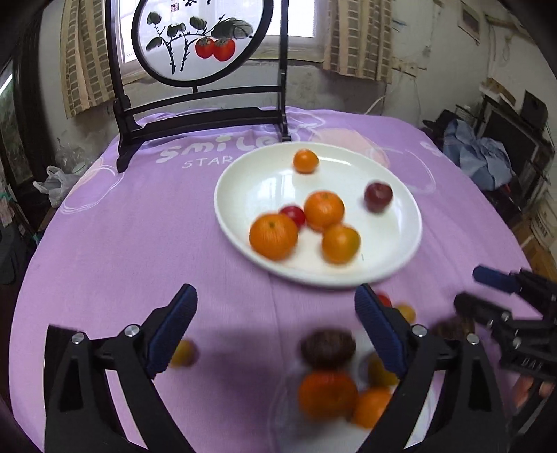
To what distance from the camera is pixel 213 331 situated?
166 mm

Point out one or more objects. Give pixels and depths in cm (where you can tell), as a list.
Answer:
- white plate [244, 181]: 28.3 cm
- dark red plum [378, 196]: 23.8 cm
- dark brown rough-skinned fruit [328, 348]: 13.3 cm
- round painted panel [198, 35]
- small red tomato [293, 214]
- purple tablecloth [139, 227]: 24.1 cm

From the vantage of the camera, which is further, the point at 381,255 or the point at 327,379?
the point at 381,255

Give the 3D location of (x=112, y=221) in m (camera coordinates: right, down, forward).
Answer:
(-0.234, -0.012, 0.245)

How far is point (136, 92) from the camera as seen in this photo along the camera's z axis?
28.93 inches

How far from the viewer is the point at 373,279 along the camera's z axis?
165 mm

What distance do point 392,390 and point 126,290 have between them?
0.265 metres

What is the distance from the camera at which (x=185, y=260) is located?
0.701 feet

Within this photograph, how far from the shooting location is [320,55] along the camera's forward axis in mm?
740

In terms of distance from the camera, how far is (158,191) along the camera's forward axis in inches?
11.33

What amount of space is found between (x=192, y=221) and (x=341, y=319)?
0.656ft

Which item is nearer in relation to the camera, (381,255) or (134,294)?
(134,294)

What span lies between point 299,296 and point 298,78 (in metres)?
1.022

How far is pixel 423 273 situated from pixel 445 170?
12.16 inches

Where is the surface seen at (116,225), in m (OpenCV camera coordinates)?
(-0.221, -0.005, 0.239)

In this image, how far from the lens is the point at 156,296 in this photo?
182 millimetres

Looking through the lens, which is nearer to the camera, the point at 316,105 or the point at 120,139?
the point at 120,139

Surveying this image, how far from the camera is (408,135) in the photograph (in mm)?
447
